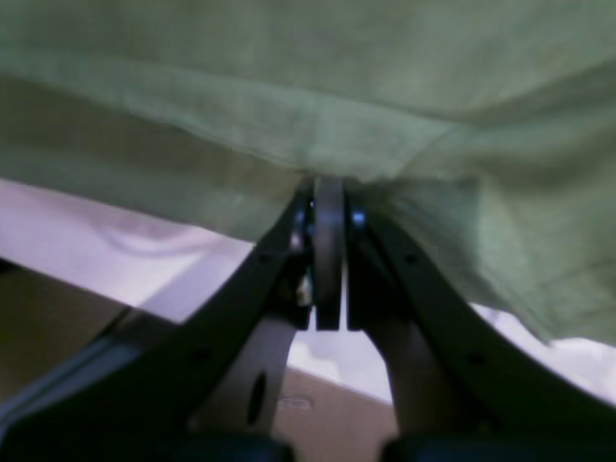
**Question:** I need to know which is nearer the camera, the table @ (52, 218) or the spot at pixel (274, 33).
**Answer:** the spot at pixel (274, 33)

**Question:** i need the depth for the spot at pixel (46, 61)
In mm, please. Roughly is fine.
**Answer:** 180mm

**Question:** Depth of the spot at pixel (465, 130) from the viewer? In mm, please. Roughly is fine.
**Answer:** 121mm

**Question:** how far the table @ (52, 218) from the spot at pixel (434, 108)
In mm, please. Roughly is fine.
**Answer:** 223mm

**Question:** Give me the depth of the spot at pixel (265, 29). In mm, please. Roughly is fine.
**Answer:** 139mm

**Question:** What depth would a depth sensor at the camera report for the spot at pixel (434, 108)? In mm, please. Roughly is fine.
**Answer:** 125mm

